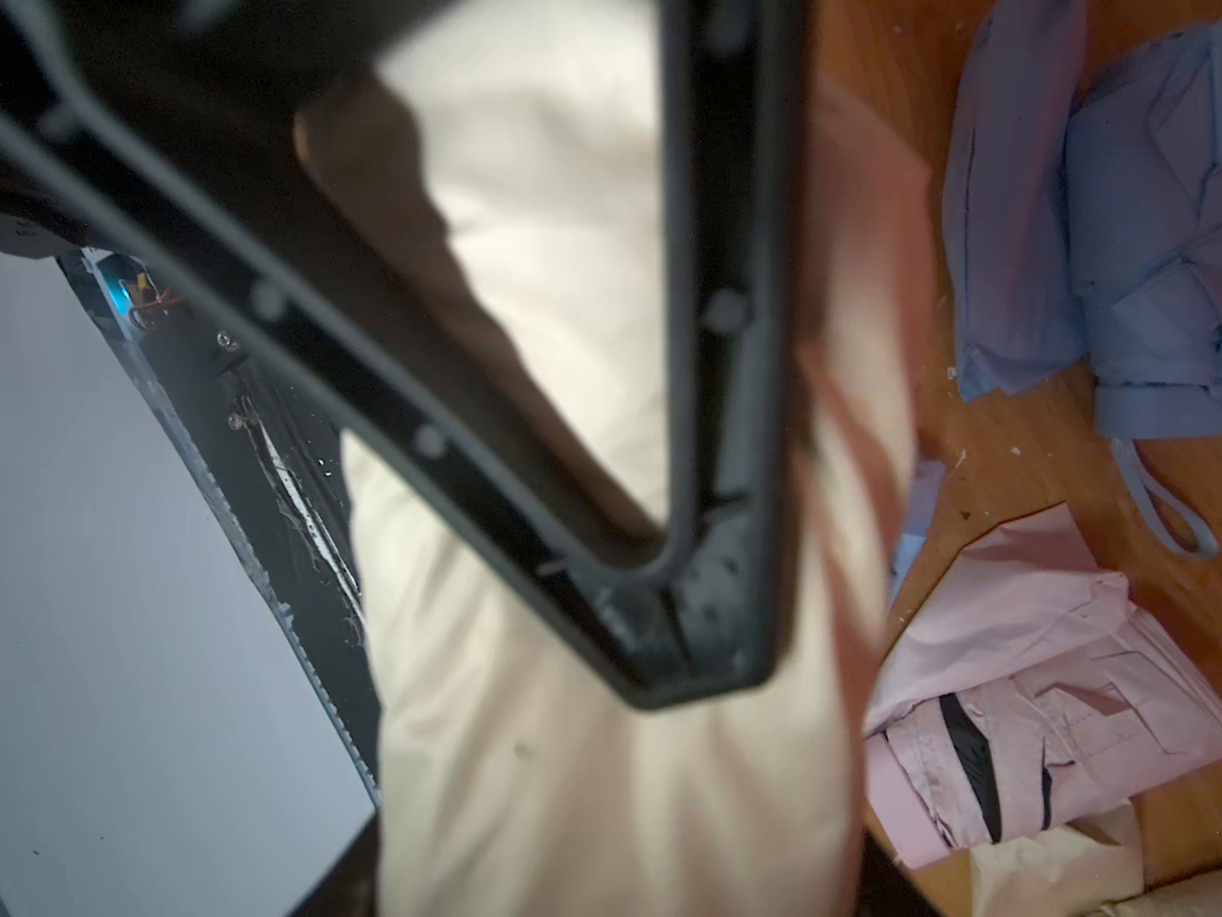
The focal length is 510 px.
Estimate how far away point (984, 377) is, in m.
0.263
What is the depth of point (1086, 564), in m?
0.258
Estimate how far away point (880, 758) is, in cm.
27.6
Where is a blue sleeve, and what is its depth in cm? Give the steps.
Location: (1008, 200)
Edges: (942, 200), (1061, 200)
Span in the image = 1061 - 942 = 119 px
Actual span ≈ 5.4 cm
Depth = focal length * actual span / span in the image = 510 * 5.4 / 119 = 23.1 cm
